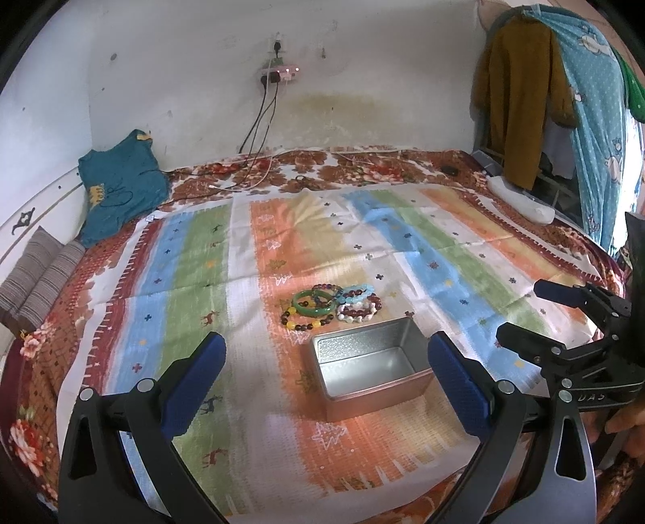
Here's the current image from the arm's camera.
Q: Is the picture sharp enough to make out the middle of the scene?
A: Yes, the middle of the scene is clear and reasonably sharp.
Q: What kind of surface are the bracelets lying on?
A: A bed covered with striped cloth
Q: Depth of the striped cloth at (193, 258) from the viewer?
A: The camera is 51.0 cm from the striped cloth at (193, 258).
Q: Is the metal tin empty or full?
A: Empty
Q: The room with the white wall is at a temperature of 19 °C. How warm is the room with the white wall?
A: The room is at 19 °C.
